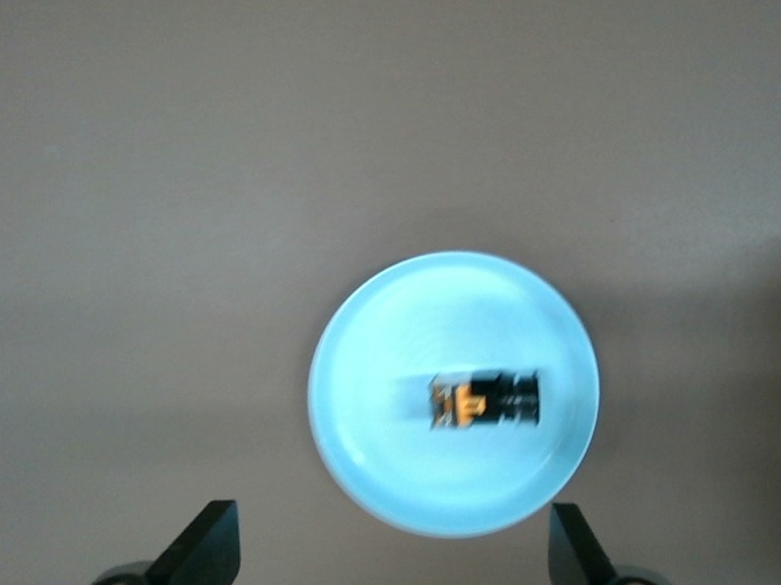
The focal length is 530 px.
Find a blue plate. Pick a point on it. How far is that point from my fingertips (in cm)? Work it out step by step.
Where the fingertips would meet: at (394, 531), depth ≈ 16.4 cm
Blue plate: at (448, 312), depth ≈ 34.5 cm
Forward = object depth − fingertip depth = 34.5 − 16.4 = 18.1 cm
Right of the fingertips ≈ 2.4 cm
Down from the fingertips ≈ -7.5 cm
Distance = √(forward² + right² + down²) = √(18.1² + 2.4² + (-7.5)²) = 19.7 cm
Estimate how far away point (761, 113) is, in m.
0.341
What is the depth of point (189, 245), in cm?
34.7
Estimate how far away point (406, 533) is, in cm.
37.0
